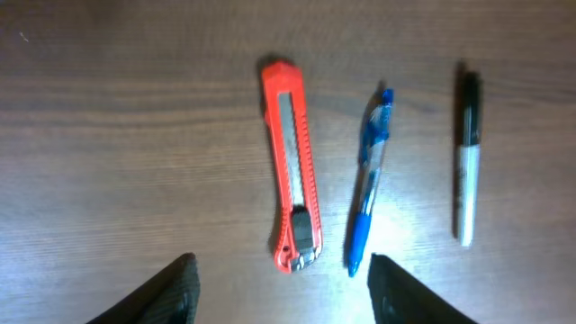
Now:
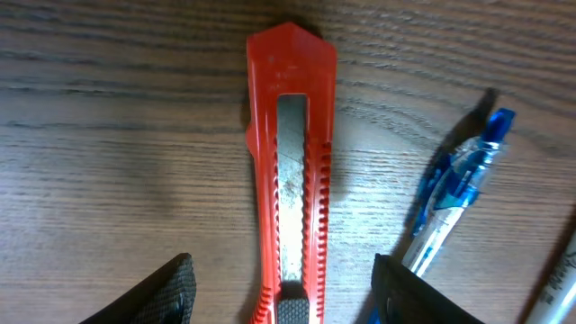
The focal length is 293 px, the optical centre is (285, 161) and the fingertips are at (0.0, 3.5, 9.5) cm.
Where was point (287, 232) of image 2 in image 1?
[291, 170]
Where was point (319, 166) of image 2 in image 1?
[302, 127]
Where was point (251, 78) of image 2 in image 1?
[264, 88]
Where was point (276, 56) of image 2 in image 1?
[275, 77]
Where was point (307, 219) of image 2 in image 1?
[300, 159]
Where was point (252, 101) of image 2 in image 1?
[266, 99]
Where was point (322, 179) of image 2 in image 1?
[305, 134]
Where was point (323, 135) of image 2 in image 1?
[302, 112]
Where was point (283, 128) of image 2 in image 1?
[282, 110]
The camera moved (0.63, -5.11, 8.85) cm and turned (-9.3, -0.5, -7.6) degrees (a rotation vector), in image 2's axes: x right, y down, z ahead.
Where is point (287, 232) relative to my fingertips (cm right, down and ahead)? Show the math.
Same point in image 1: (291, 170)
Lens distortion: small
Without the rotation = (291, 170) rotated by (9.3, 0.5, 7.6) degrees = (296, 123)
Shift in y = 123 − 232 = -109 px
Pixels from centre = 123 − 161 = -38 px
Depth = (focal length × move down − pixels from centre × move ahead) / shift = (293 × (-5.11) − (-38) × 8.85) / (-109) = (-1497.23 − (-336.3)) / (-109) = -1160.93 / (-109) = 10.7 cm
Right of the camera = (x − centre x) × depth / focal length = (287 − 285) × 10.7 / 293 = 0.1 cm
Down from the camera = (y − centre y) × depth / focal length = (232 − 161) × 10.7 / 293 = 2.6 cm
From the fingertips = (right, down, depth) − fingertips = (0.1, 2.6, 10.7) − (0.0, 3.5, 9.5) = (0.1, -0.9, 1.2) cm
Between the fingers? maybe
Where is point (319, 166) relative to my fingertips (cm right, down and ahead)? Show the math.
Same point in image 1: (302, 127)
Lens distortion: small
Without the rotation = (302, 127) rotated by (9.3, 0.5, 7.6) degrees = (313, 80)
Shift in y = 80 − 166 = -86 px
Pixels from centre = 80 − 161 = -81 px
Depth = (focal length × move down − pixels from centre × move ahead) / shift = (293 × (-5.11) − (-81) × 8.85) / (-86) = (-1497.23 − (-716.85)) / (-86) = -780.38 / (-86) = 9.1 cm
Right of the camera = (x − centre x) × depth / focal length = (319 − 285) × 9.1 / 293 = 1.1 cm
Down from the camera = (y − centre y) × depth / focal length = (166 − 161) × 9.1 / 293 = 0.2 cm
From the fingertips = (right, down, depth) − fingertips = (1.1, 0.2, 9.1) − (0.0, 3.5, 9.5) = (1.1, -3.3, -0.4) cm
Between the fingers? no
